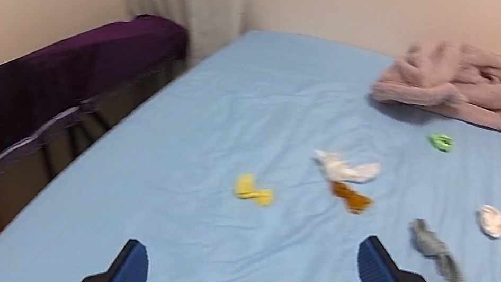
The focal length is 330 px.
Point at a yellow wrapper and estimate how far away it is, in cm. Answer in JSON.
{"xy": [252, 189], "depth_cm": 55.6}
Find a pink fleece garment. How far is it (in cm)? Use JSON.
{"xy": [467, 89], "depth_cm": 70.3}
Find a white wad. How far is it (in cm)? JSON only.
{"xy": [492, 220], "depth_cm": 45.3}
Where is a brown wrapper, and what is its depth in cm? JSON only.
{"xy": [352, 199], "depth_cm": 52.3}
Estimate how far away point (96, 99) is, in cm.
82.4
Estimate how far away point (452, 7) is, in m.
0.78
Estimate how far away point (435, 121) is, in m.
0.70
